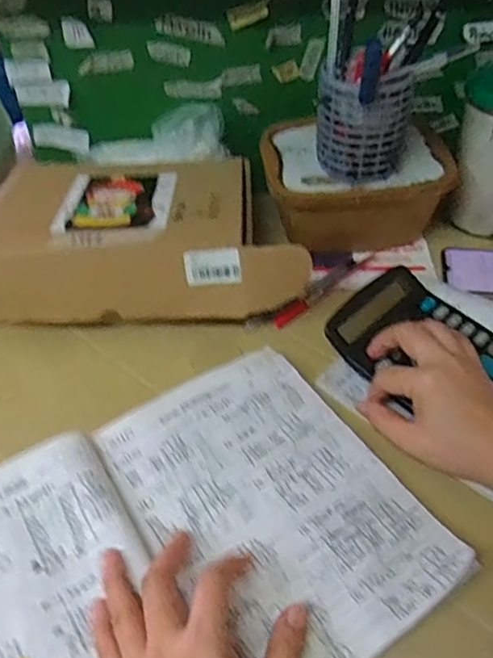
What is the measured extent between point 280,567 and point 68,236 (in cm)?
34.5

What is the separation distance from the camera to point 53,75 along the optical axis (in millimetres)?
702

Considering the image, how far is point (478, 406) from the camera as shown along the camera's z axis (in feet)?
1.410

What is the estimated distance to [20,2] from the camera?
644 millimetres

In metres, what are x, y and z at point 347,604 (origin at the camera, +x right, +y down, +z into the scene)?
(0.065, 0.178, 0.394)

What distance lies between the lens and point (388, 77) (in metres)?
0.544

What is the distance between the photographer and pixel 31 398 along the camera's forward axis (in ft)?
1.768

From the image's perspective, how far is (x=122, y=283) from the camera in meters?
0.552

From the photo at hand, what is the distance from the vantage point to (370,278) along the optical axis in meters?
0.618

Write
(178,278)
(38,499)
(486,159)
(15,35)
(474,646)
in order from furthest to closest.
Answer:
1. (15,35)
2. (486,159)
3. (178,278)
4. (38,499)
5. (474,646)

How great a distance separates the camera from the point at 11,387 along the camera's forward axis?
1.799 feet

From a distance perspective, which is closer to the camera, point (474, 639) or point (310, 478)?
point (474, 639)

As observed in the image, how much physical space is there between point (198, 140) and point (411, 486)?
449mm

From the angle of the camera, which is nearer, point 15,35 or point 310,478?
point 310,478

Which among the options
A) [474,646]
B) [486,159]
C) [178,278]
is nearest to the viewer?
[474,646]

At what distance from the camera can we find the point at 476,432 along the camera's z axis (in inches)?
16.84

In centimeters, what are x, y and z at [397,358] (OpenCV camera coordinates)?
(12.8, 2.5, 50.9)

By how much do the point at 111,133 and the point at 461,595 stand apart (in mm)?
631

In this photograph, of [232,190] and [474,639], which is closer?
[474,639]

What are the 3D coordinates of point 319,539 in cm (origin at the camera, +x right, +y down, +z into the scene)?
(5.1, 14.7, 42.2)

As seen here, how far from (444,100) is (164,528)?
571mm

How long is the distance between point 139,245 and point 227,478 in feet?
0.735

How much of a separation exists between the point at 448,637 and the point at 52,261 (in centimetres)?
43.0
